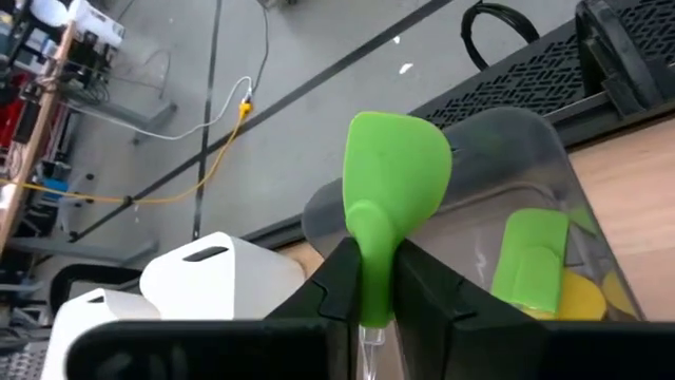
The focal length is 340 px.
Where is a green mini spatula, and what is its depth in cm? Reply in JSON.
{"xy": [392, 201], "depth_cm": 9.3}
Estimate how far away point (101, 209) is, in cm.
288.0
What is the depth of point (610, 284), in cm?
16.7
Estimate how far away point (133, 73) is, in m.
3.40
